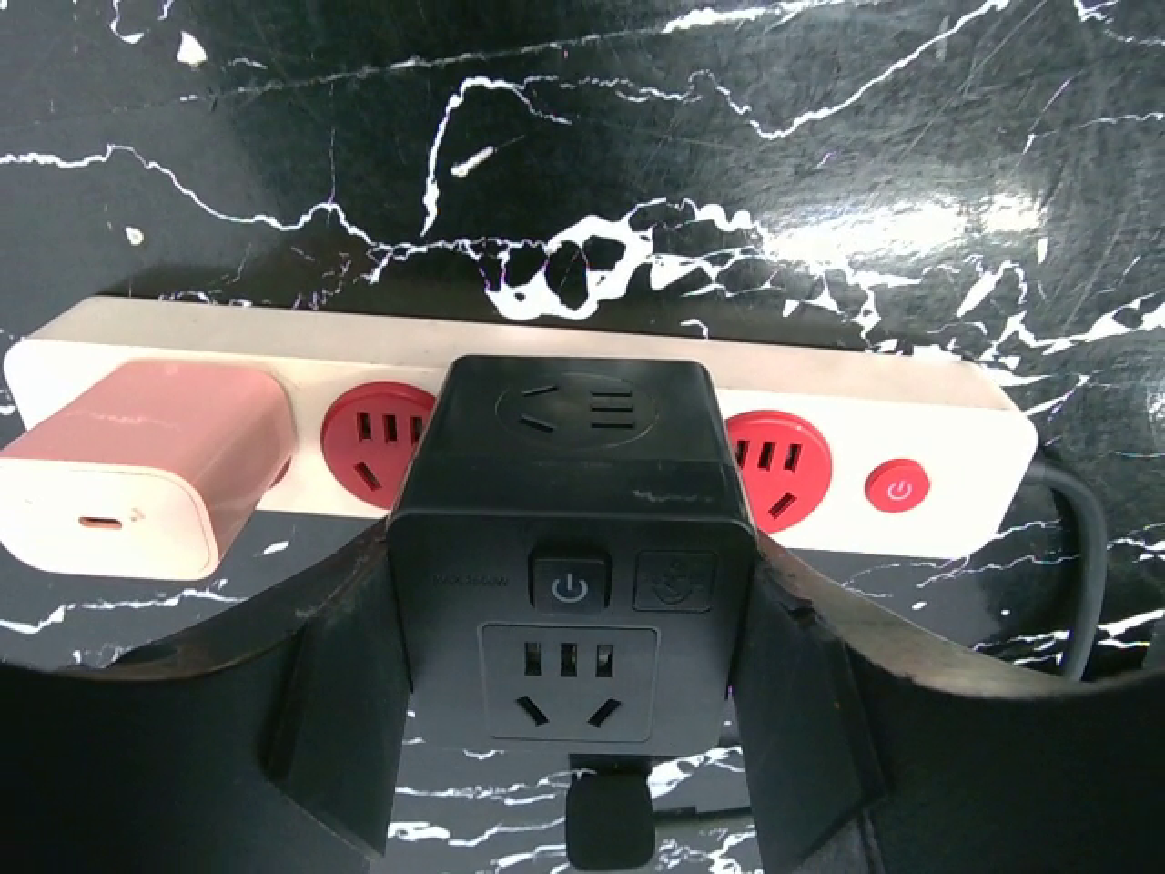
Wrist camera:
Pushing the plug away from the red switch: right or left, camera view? left
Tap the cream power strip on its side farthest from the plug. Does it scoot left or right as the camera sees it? left
